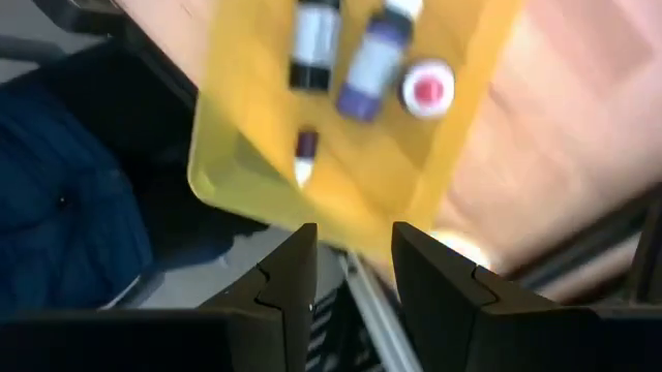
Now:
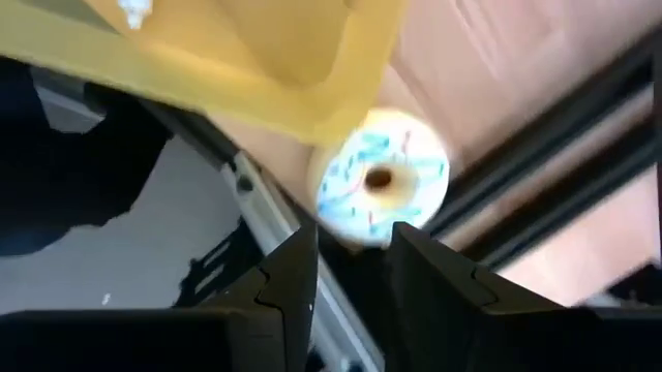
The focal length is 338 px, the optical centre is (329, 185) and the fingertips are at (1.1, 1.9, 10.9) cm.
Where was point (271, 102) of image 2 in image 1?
[373, 225]
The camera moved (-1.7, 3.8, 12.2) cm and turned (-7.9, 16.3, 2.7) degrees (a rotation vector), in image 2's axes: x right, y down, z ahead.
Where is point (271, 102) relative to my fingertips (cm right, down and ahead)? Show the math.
In image 1: (373, 225)
Lens distortion: small
Without the rotation = (373, 225) rotated by (7.9, -16.3, -2.7) degrees = (277, 178)
Parallax in y = 178 - 102 = 76 px
Pixels from centre = 178 - 185 = -7 px
Depth = (focal length * move down - pixels from centre * move ahead) / parallax = (338 * 3.8 - (-7) * 12.2) / 76 = (1284.4 - (-85.4)) / 76 = 1369.8 / 76 = 18.0 cm
Right of the camera = (x - centre x) * depth / focal length = (271 - 329) * 18.0 / 338 = -3.1 cm
Down from the camera = (y - centre y) * depth / focal length = (102 - 185) * 18.0 / 338 = -4.4 cm
Offset = (right, down, depth) - fingertips = (-3.1, -4.4, 18.0) - (1.1, 1.9, 10.9) = (-4.2, -6.3, 7.1) cm
Between the fingers? no
